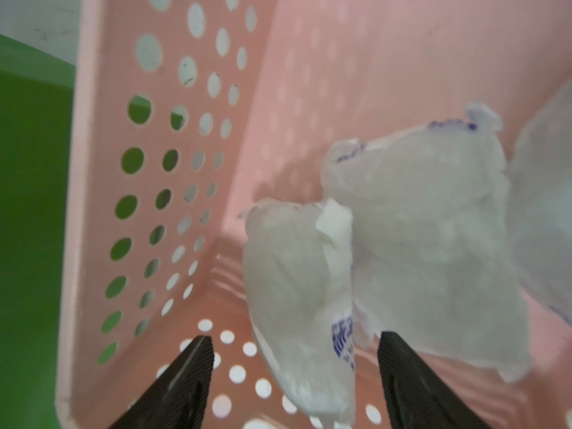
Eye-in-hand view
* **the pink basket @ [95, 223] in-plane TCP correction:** left by 5.8 centimeters and up by 5.3 centimeters
